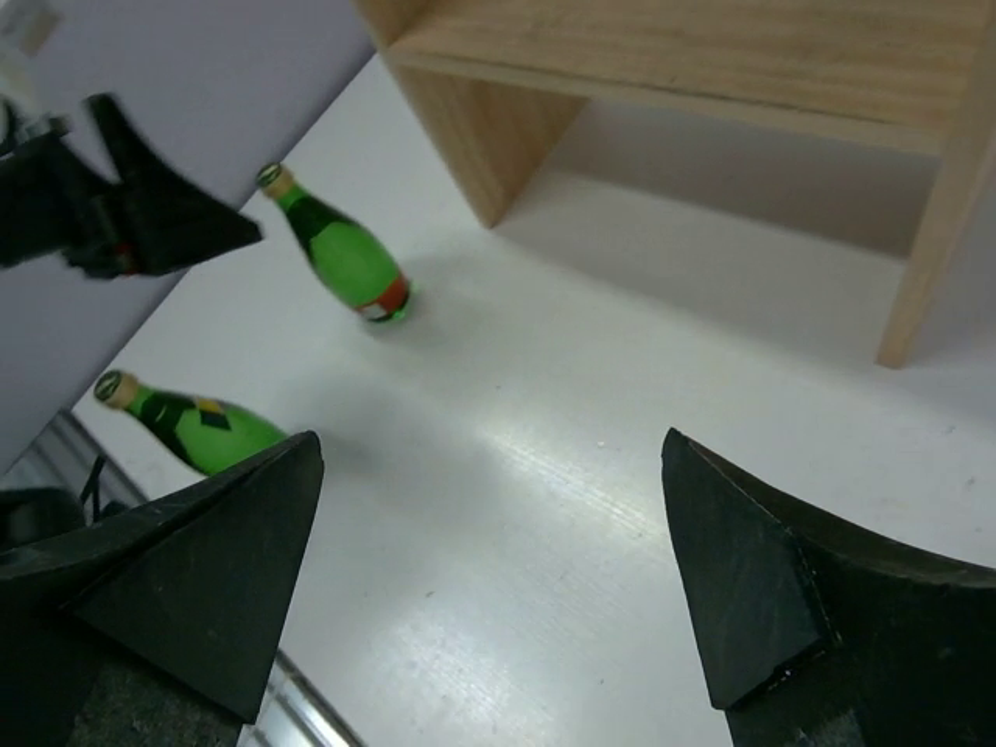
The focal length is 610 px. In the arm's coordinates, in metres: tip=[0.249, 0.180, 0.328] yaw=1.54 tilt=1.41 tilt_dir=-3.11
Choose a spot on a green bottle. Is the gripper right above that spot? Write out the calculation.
Green bottle: at (212, 434)
Where the gripper would land: (677, 621)
Offset right in the image ≈ -0.335 m
Offset up in the image ≈ 0.139 m
Image right, in the arm's axes = (cos(yaw), sin(yaw)) = (cos(1.54), sin(1.54)) = (0.031, 1.000)
Image up, in the arm's axes = (-sin(yaw), cos(yaw)) = (-1.000, 0.031)
Move = offset right * image right + offset up * image up = -0.335 * (0.031, 1.000) + 0.139 * (-1.000, 0.031) = (-0.149, -0.331) m
Goal = tip + move = (0.249, 0.180) + (-0.149, -0.331) = (0.100, -0.151) m
Distance to move = sqrt((-0.149)^2 + (-0.331)^2) = 0.363 m
Lined up (within 0.02 m)? 0.363 >= 0.02, so no
